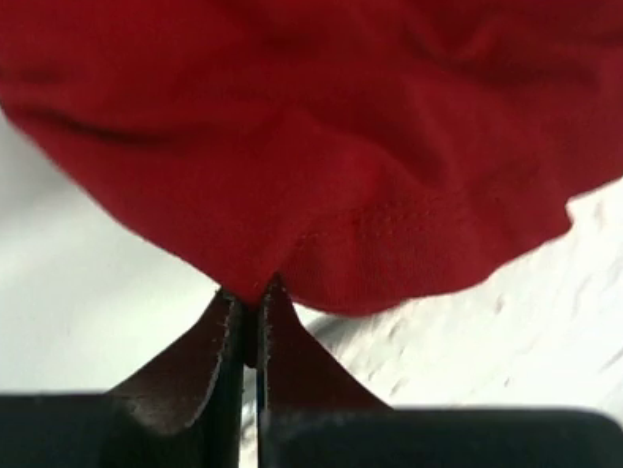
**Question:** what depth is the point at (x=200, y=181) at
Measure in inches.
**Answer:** 7.3 inches

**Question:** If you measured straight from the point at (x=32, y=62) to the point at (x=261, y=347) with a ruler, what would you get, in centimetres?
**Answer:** 13.5 centimetres

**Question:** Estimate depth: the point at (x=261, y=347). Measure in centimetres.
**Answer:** 10.2 centimetres

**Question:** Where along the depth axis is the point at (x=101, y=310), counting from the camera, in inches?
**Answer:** 9.5 inches

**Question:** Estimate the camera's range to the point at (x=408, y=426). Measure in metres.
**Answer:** 0.034 metres

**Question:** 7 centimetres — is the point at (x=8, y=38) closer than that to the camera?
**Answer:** No

